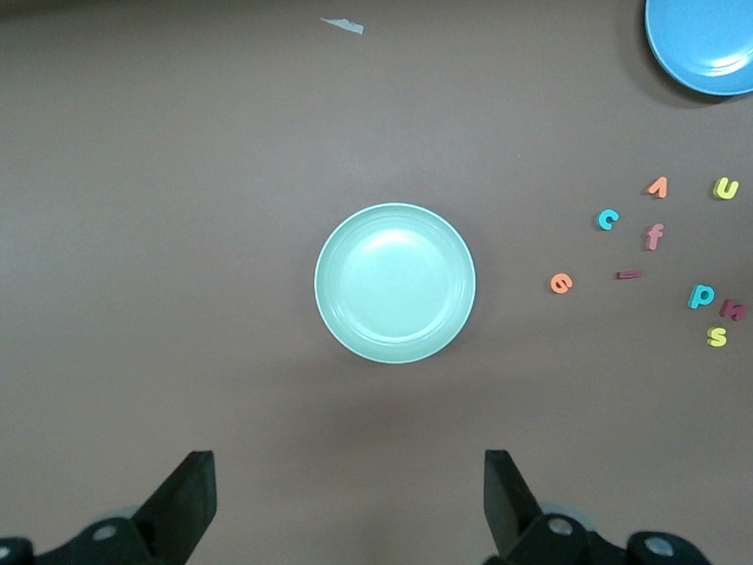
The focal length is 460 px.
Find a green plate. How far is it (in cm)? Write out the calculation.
Pixel: (395, 283)
Endpoints: (314, 283), (475, 283)
Size in the image = 475 - 314 = 161 px
True size: about 19.8 cm
Depth = focal length * true size / size in the image = 460 * 19.8 / 161 = 56.6 cm
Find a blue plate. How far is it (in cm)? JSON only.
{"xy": [706, 41], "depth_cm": 54.9}
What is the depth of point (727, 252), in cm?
57.5
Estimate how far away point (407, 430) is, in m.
0.601
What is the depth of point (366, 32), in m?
0.556
